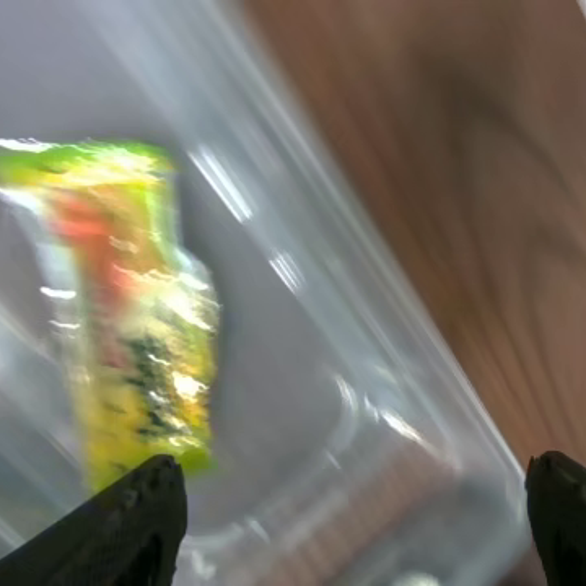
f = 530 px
Q: What forward advance puts the fingertips level with the yellow-green snack wrapper at <137, 310>?
A: 10.9 cm
Q: By how much, and which way, is the yellow-green snack wrapper at <137, 310> off to the side of the gripper?
A: 8.2 cm left
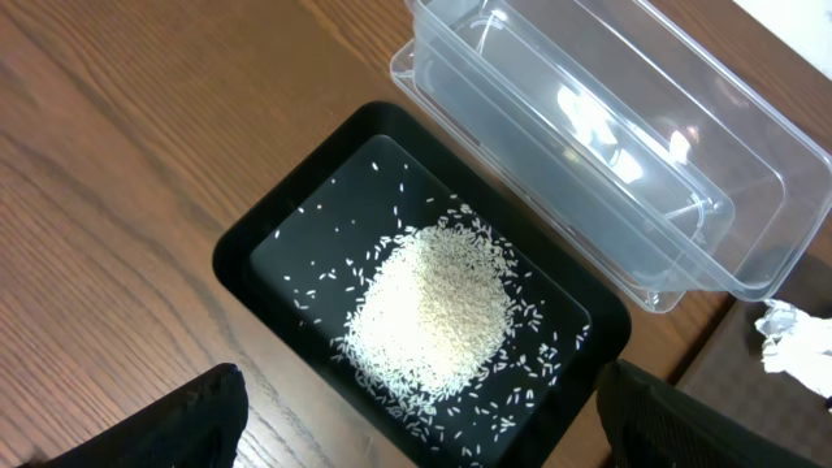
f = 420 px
Q: What forward advance puts the fingertips level with the black tray at <330, 234>?
A: 23.5 cm
Q: By how much, and which way, is the white tissue at <798, 332> off to the side of the gripper?
A: 31.2 cm right
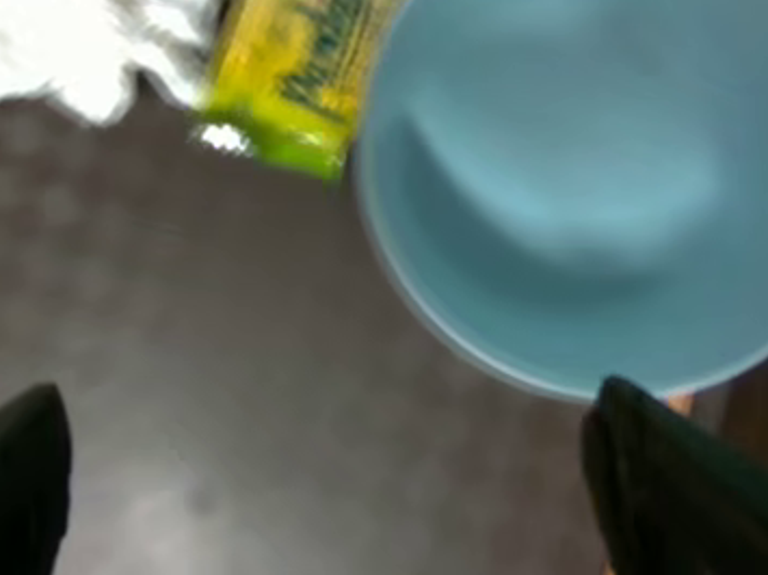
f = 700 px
Q: What forward advance puts the fingertips level with the light-blue bowl at <617, 145>?
A: 12.0 cm
Q: By how much, and which way, is the light-blue bowl at <617, 145> off to the side of the gripper?
A: 8.8 cm right
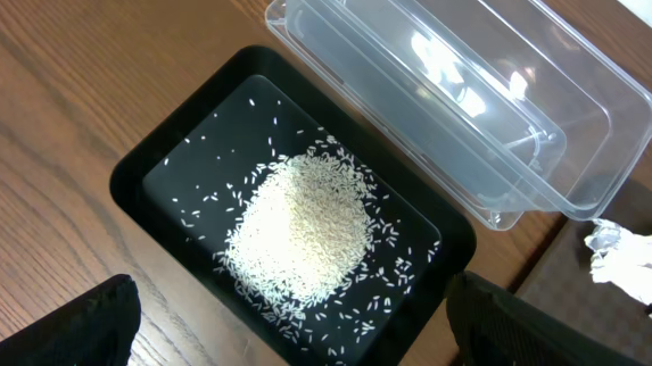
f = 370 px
Q: What forward advance puts the fingertips level with the white tissue at <620, 247>?
A: 20.3 cm
Q: By how much, and which way, is the black tray at <213, 161> off to the side of the gripper?
A: 7.1 cm left
